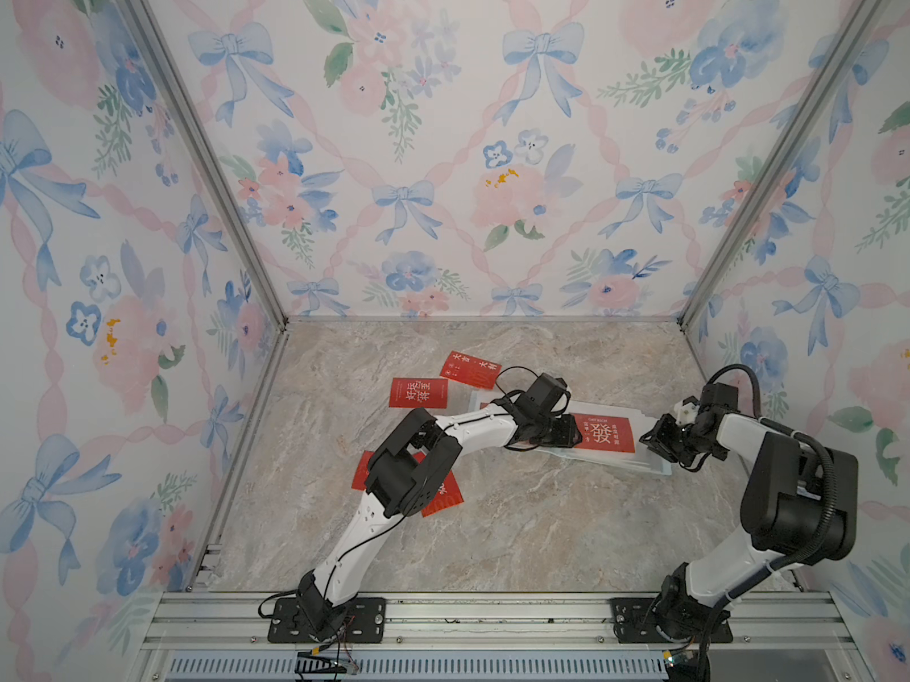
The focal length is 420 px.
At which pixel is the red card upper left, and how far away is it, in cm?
(403, 390), 106.5 cm
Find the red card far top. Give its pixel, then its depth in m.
(470, 369), 1.114 m
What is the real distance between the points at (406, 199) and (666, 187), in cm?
59.3
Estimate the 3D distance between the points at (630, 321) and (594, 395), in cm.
30.4
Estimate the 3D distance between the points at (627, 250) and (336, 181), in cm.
73.1
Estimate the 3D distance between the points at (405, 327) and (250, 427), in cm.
47.8
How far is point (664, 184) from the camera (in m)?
0.955
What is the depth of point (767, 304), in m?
0.943
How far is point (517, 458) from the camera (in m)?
0.959
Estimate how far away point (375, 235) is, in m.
1.057
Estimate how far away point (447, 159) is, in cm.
92.0
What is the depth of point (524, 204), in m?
0.999
